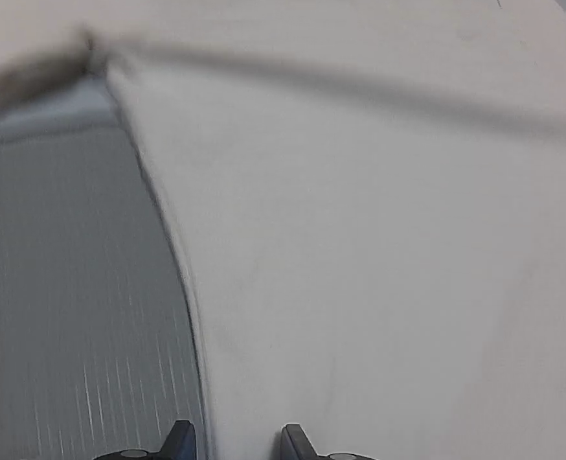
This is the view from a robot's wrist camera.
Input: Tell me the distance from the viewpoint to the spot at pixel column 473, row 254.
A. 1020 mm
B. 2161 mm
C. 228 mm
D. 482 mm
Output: C. 228 mm
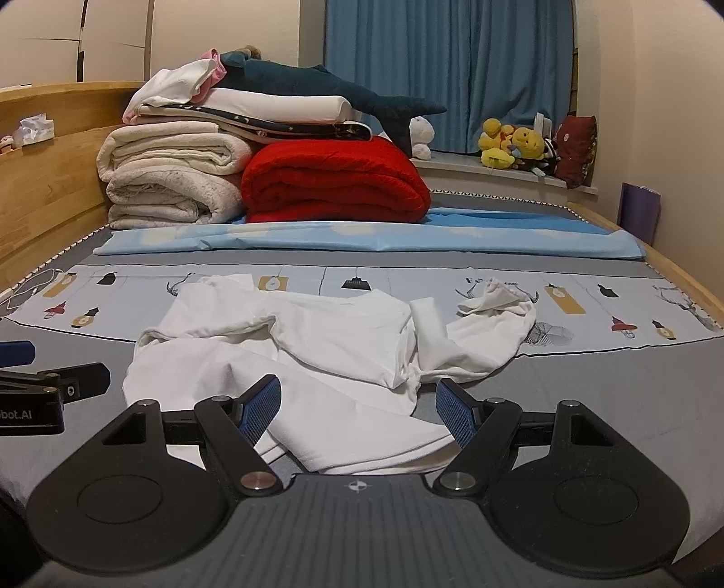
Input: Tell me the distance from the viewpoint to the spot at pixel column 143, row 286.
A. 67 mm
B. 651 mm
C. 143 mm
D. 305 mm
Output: B. 651 mm
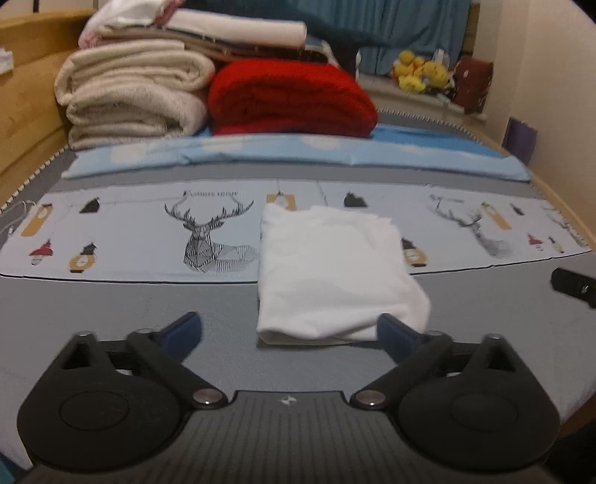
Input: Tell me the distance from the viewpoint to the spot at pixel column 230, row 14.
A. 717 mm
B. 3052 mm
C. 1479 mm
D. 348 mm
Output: A. 717 mm
